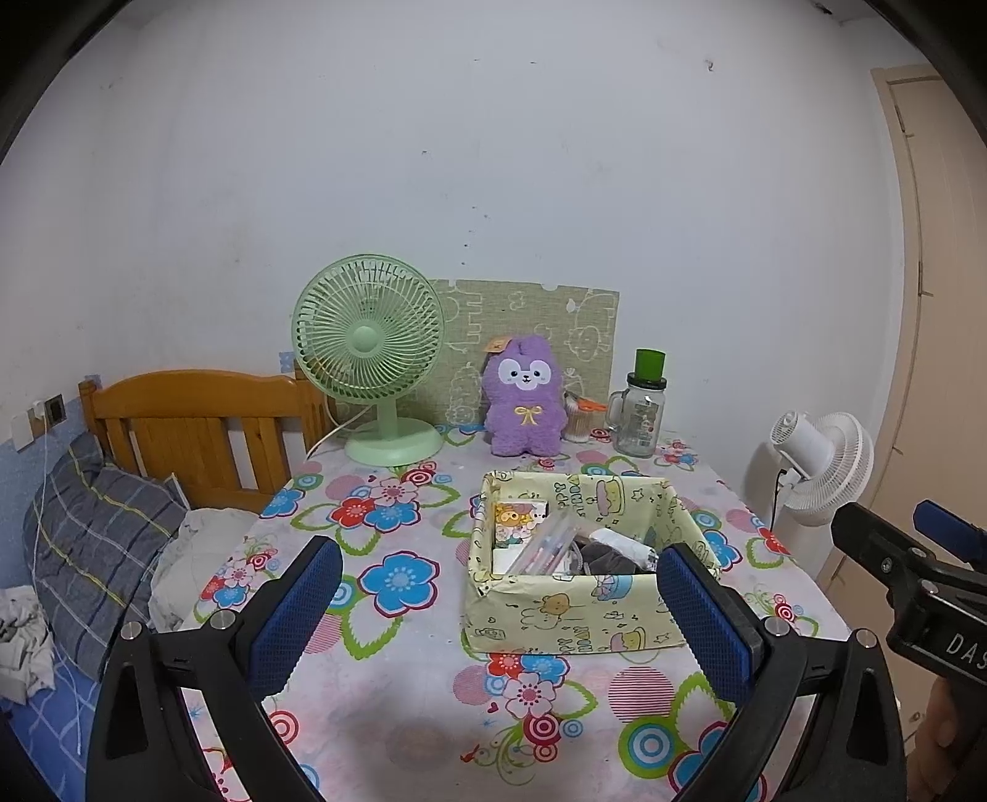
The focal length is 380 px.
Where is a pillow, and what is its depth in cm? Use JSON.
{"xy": [207, 538], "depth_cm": 47.4}
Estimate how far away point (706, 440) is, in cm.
80.6
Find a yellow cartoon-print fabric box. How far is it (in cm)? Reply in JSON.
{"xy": [512, 614], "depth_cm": 24.9}
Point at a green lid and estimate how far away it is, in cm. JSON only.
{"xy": [649, 363], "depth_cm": 59.7}
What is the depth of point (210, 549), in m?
0.449
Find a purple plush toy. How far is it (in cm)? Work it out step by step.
Location: (522, 380)
Edge pixels: (489, 399), (561, 394)
Span in pixels = √((561 - 489)² + (399 - 394)²) = 72 px
Actual span ≈ 12.6 cm
Distance = focal length · actual span / span in pixels = 380 · 12.6 / 72 = 66.5 cm
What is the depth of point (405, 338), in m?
0.487
